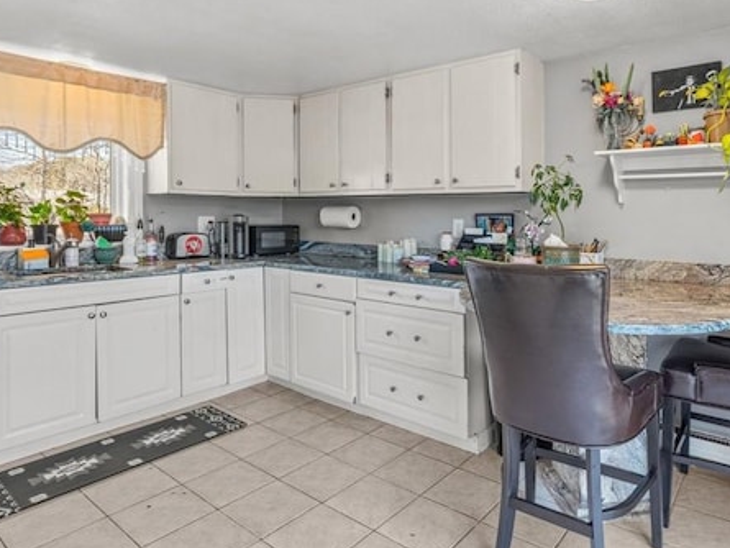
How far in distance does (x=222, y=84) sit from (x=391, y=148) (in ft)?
4.25

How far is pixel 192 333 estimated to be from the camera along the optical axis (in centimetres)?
340

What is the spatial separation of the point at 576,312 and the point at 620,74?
6.04ft

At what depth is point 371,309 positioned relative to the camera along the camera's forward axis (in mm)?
3021

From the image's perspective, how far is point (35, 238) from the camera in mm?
3326

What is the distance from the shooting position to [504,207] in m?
3.12

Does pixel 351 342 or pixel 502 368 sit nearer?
pixel 502 368

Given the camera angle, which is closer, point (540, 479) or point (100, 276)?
point (540, 479)

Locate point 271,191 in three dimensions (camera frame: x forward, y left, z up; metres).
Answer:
(3.95, 0.68, 0.62)

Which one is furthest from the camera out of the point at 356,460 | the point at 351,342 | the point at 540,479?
the point at 351,342

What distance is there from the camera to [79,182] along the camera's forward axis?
3.62 metres

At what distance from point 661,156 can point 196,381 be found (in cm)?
297

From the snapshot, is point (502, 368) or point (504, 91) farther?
point (504, 91)

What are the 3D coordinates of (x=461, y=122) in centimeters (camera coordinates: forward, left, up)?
(296, -57, 89)

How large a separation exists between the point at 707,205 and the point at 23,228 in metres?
3.78

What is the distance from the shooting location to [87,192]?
365 cm

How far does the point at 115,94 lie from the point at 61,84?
290mm

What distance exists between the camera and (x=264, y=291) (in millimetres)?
3732

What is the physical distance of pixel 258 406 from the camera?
3.42 meters

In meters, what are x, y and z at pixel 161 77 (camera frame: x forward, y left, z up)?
(3.54, 1.32, 1.30)

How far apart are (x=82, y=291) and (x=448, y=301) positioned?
193 centimetres

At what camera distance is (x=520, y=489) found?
87.5 inches

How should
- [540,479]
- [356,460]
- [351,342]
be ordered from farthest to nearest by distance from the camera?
[351,342] > [356,460] > [540,479]
